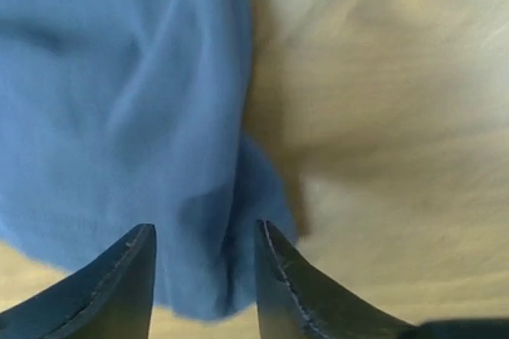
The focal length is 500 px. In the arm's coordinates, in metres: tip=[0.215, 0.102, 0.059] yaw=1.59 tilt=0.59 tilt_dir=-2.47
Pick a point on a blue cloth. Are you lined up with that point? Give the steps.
Blue cloth: at (33, 35)
Going straight down, the gripper lands at: (238, 191)
Offset right in the image ~ -0.081 m
Offset up in the image ~ 0.050 m
Image right, in the arm's axes = (cos(yaw), sin(yaw)) = (cos(1.59), sin(1.59)) = (-0.019, 1.000)
Image up, in the arm's axes = (-sin(yaw), cos(yaw)) = (-1.000, -0.019)
Move = offset right * image right + offset up * image up = -0.081 * (-0.019, 1.000) + 0.050 * (-1.000, -0.019) = (-0.048, -0.082) m
Target = tip + move = (0.215, 0.102) + (-0.048, -0.082) = (0.167, 0.020) m
Distance to move = sqrt((-0.048)**2 + (-0.082)**2) = 0.095 m
Lined up (within 0.02 m)? 0.095 >= 0.02, so no
